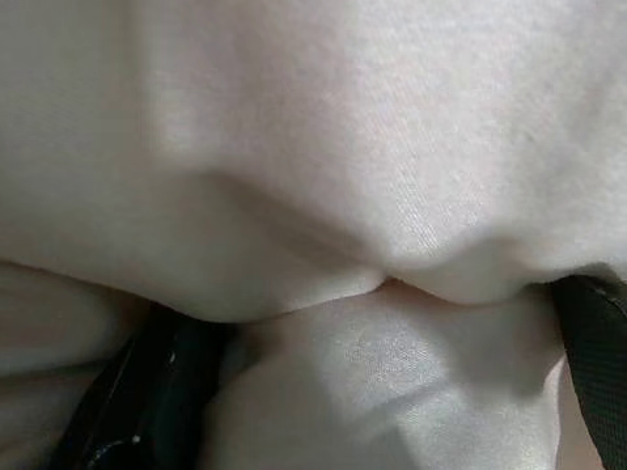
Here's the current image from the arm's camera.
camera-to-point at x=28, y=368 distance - 7.6 cm
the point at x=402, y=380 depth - 8.4 cm
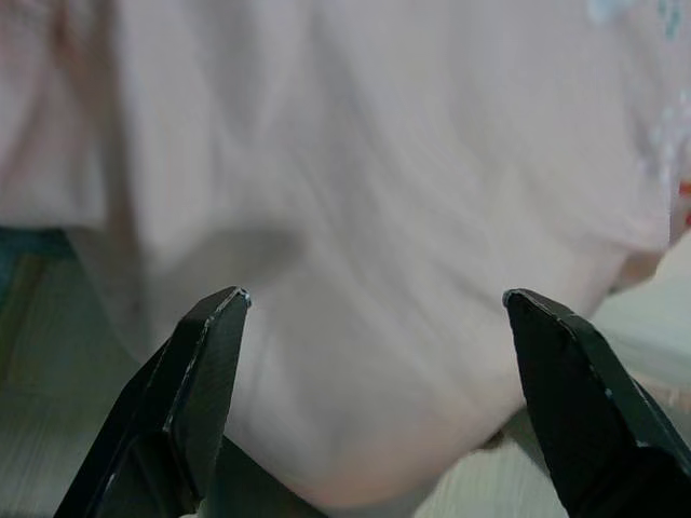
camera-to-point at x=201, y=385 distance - 7.8 cm
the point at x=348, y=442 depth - 19.2 cm
